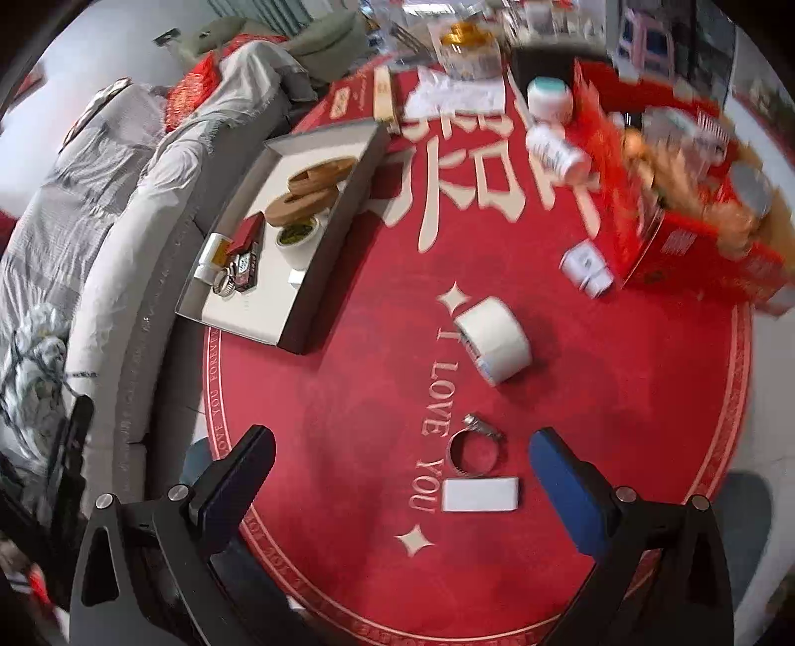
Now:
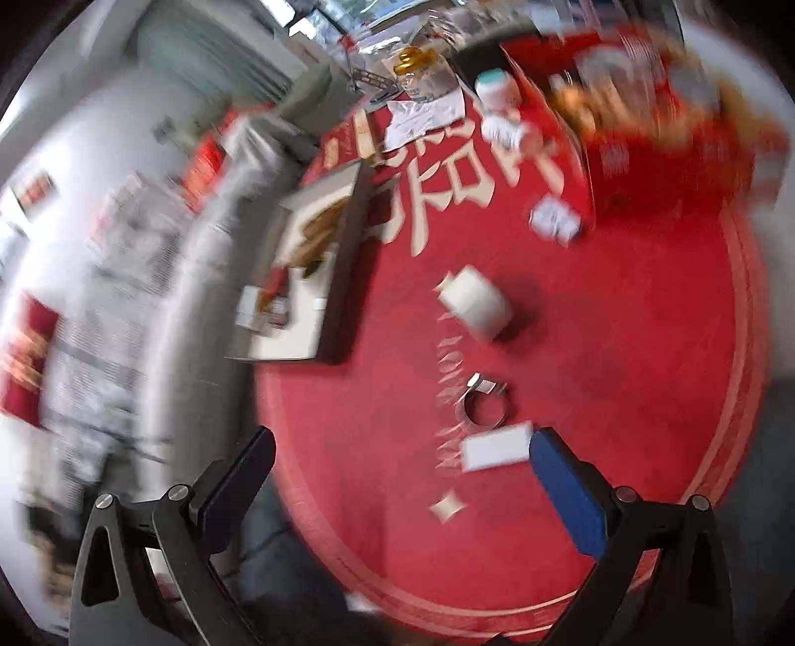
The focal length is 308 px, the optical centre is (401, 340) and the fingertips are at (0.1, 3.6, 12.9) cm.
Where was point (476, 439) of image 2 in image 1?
[459, 480]
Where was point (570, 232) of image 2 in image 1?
[600, 287]
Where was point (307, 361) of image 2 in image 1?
[273, 344]
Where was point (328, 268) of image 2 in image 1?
[314, 237]
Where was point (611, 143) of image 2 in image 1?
[685, 228]
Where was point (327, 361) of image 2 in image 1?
[296, 346]
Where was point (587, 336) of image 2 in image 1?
[595, 402]
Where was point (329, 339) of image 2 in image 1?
[303, 322]
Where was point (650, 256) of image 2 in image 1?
[666, 336]
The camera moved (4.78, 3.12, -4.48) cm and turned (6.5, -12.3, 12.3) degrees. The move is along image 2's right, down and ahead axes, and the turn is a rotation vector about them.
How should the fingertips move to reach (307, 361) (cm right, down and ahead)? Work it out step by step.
Match in image 1: (273, 344)
Lens distortion: too large to triangulate
Depth by eye ≈ 32.3 cm
Right of the camera ≈ -10.1 cm
Down from the camera ≈ 2.2 cm
Offset = (right, down, depth) - fingertips = (-10.1, 2.2, 32.3) - (0.1, 3.6, 12.9) = (-10.2, -1.4, 19.4) cm
If I closed now, would that point be between the fingertips? no
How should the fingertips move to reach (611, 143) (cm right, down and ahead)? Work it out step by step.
Match in image 1: (685, 228)
Lens distortion: too large to triangulate
Depth by eye ≈ 13.7 cm
Right of the camera ≈ 14.1 cm
Down from the camera ≈ -13.2 cm
Offset = (right, down, depth) - fingertips = (14.1, -13.2, 13.7) - (0.1, 3.6, 12.9) = (14.0, -16.8, 0.8) cm
If I closed now, would that point be between the fingertips? no
